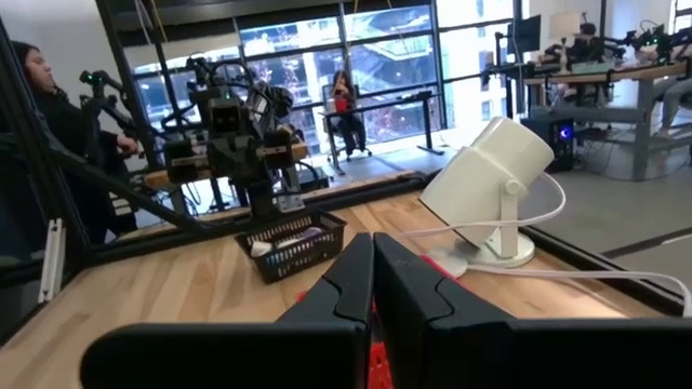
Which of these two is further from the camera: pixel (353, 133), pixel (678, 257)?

Pixel (353, 133)

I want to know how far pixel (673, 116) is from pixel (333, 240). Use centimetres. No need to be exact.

Approximately 371 cm

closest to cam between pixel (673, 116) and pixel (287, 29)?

Pixel (673, 116)

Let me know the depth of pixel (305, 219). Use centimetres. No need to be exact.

Approximately 63 cm

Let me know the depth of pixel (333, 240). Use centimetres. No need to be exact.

Approximately 54 cm

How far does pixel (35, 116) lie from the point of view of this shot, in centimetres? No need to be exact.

Approximately 60 cm

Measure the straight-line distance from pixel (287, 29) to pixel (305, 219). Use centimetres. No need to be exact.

Approximately 395 cm

